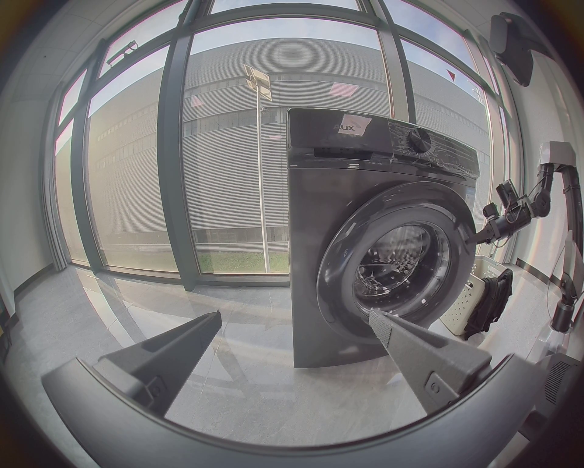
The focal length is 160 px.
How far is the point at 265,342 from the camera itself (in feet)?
2.15

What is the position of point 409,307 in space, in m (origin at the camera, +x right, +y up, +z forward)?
(0.396, -0.248, 0.425)

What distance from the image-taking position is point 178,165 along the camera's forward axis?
33.05 inches

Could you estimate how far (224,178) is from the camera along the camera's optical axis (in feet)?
3.01

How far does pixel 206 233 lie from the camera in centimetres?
102.5

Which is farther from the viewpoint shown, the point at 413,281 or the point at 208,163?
the point at 208,163

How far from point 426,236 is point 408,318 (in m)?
0.30

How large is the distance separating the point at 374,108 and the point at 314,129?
0.94 metres

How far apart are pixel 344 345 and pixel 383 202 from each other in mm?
477

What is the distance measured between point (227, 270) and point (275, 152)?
0.88 metres

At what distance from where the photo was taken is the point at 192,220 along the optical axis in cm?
99.4

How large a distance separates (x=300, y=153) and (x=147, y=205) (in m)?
1.28

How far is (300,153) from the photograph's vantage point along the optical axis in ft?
0.91

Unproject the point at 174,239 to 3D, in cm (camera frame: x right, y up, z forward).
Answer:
(-75.1, -3.3, 87.1)

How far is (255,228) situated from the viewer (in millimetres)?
1019

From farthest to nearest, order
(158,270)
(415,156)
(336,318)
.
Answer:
(158,270)
(336,318)
(415,156)

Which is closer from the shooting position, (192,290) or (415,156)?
(415,156)

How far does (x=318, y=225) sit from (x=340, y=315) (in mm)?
245

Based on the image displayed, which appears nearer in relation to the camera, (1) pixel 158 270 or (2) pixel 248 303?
(2) pixel 248 303

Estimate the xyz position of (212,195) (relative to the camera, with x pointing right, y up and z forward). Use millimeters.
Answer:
(-515, 252, 947)

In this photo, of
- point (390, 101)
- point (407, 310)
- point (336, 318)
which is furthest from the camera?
point (390, 101)

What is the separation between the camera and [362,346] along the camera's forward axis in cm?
47.0

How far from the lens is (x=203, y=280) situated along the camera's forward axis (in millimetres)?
1065
